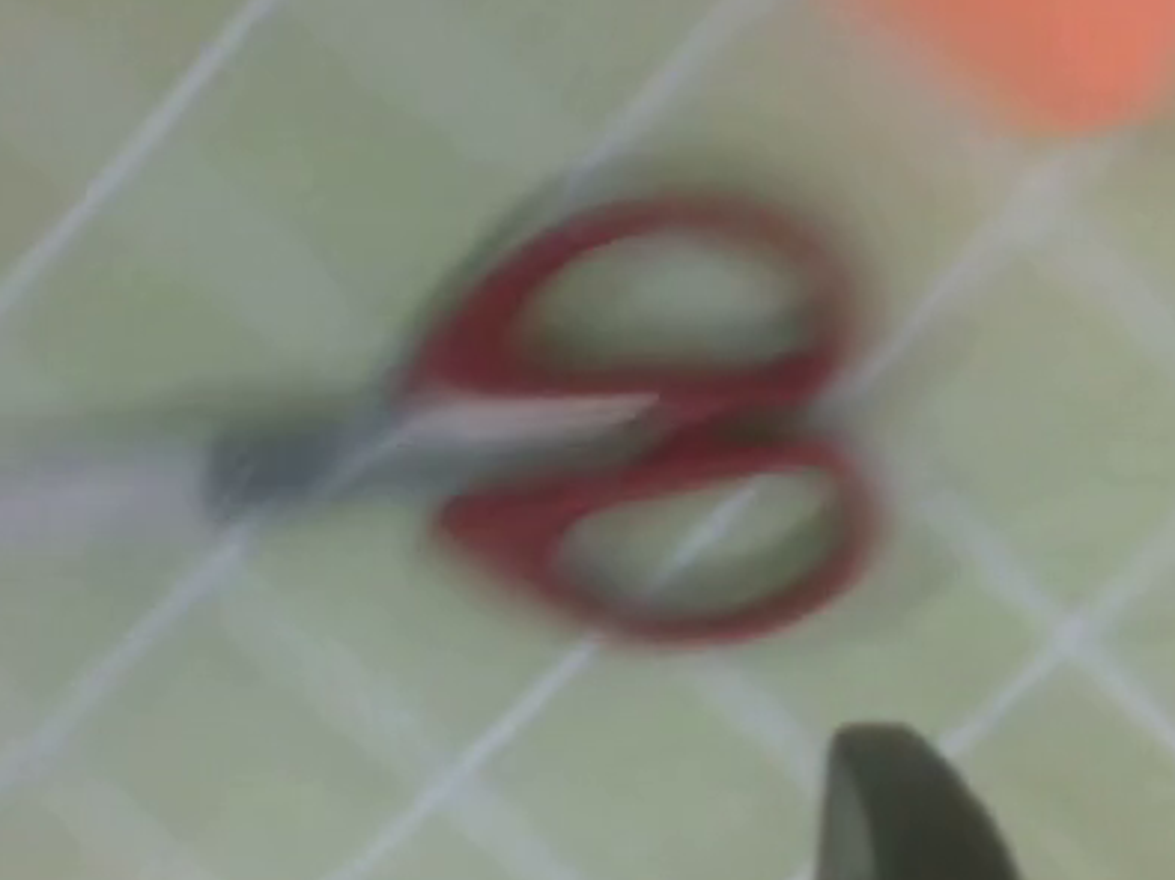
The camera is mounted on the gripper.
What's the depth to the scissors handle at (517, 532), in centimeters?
25.1
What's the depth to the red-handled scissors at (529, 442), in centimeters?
25.2
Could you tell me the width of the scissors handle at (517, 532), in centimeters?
2.8
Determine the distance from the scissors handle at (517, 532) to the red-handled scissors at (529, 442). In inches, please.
0.5
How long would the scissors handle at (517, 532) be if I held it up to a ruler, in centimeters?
5.2
